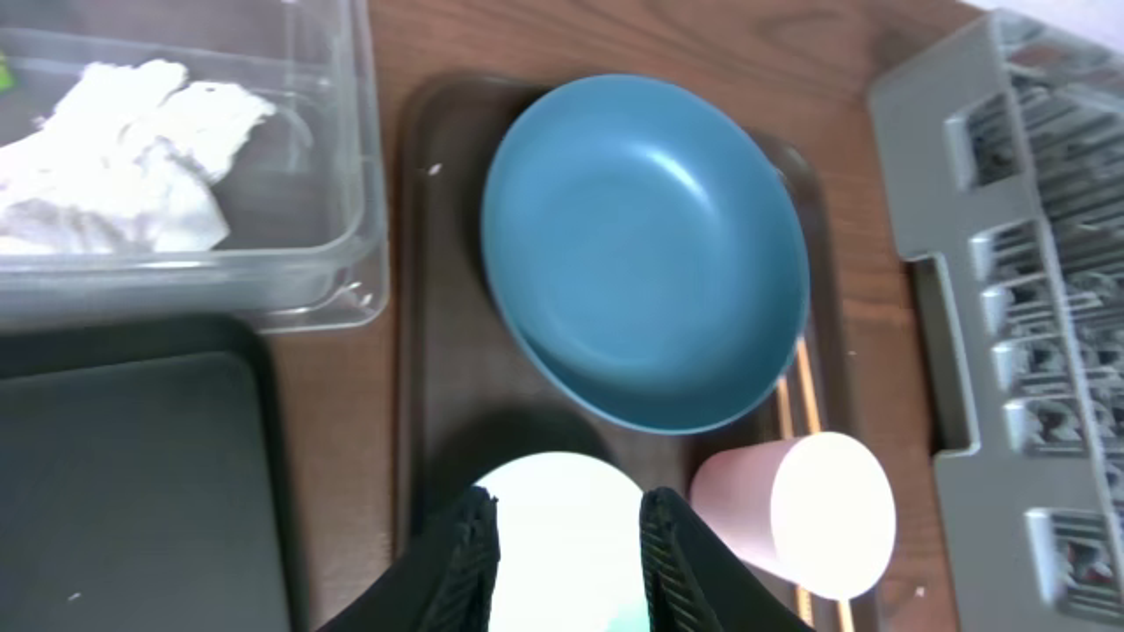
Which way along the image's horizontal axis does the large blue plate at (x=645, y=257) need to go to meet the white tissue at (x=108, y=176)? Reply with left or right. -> Left
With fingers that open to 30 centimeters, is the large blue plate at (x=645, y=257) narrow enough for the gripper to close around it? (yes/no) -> Yes
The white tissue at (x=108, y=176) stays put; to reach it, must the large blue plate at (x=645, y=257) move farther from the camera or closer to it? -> Closer
